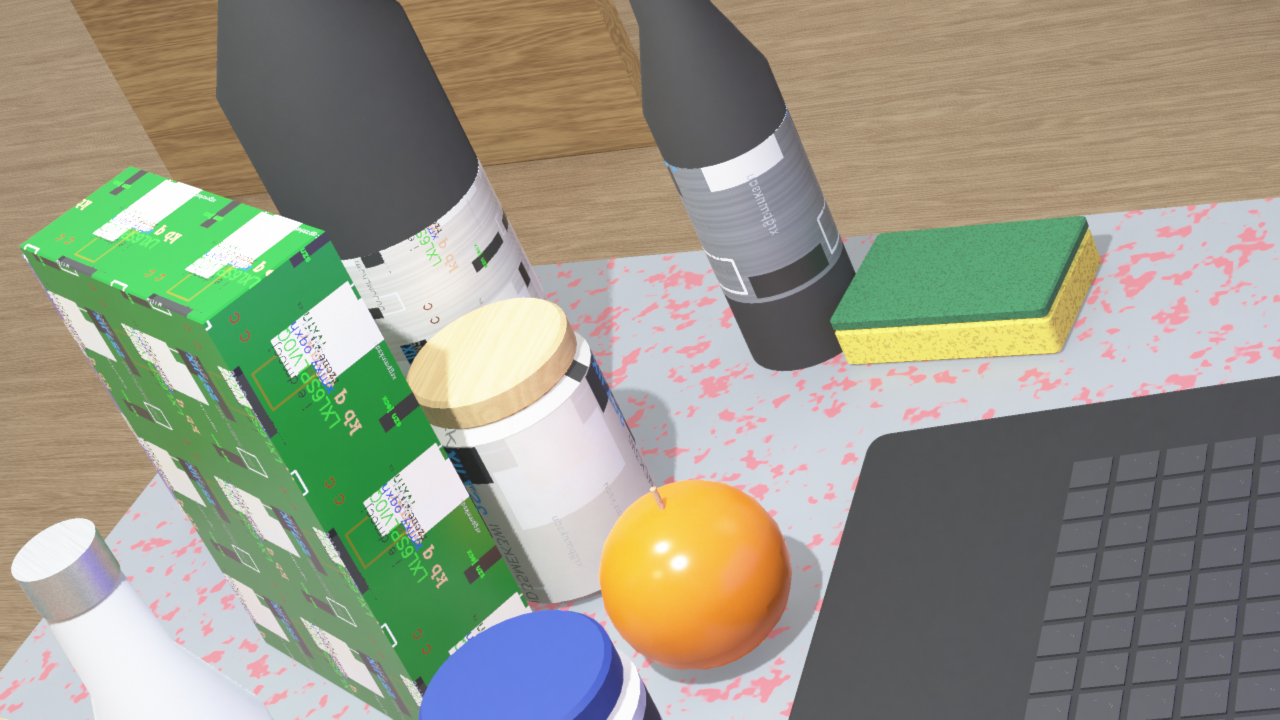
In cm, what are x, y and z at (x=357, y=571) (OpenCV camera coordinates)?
(-11.0, 8.2, 97.0)

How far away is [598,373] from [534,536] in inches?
2.89

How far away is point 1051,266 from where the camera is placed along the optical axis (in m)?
1.094

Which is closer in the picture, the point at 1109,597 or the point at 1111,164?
the point at 1109,597

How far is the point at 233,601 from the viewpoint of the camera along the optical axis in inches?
46.56

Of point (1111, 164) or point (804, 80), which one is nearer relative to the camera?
point (1111, 164)

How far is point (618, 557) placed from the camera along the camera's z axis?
97.8 centimetres

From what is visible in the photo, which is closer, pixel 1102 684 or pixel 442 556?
pixel 1102 684

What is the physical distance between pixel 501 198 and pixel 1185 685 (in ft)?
7.276

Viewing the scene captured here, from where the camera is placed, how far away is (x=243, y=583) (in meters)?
1.104

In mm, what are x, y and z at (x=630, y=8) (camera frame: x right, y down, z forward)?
(-13, -470, 3347)

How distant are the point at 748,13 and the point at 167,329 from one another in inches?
91.04

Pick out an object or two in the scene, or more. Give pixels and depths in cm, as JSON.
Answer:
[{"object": "box", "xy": [280, 430], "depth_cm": 93.5}]

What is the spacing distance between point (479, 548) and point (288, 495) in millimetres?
85

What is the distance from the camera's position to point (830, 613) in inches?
38.75

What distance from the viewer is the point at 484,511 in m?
1.051

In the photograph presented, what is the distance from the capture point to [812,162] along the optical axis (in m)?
2.814

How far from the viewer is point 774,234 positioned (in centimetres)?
111.6
